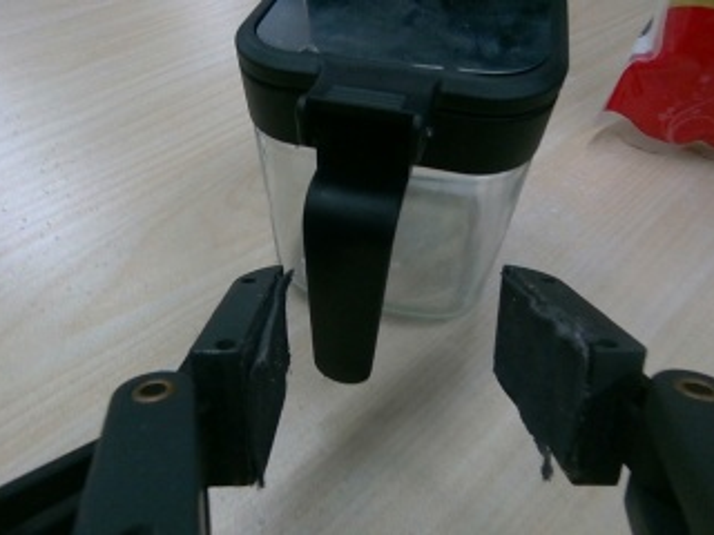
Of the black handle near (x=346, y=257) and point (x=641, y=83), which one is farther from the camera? Point (x=641, y=83)
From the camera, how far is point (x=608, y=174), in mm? 211 mm
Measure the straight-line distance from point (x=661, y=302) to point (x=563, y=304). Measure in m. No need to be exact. 0.11 m
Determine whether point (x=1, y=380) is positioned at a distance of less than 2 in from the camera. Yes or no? No
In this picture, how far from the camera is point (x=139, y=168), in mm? 211 mm
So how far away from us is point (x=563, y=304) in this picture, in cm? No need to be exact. 9 cm
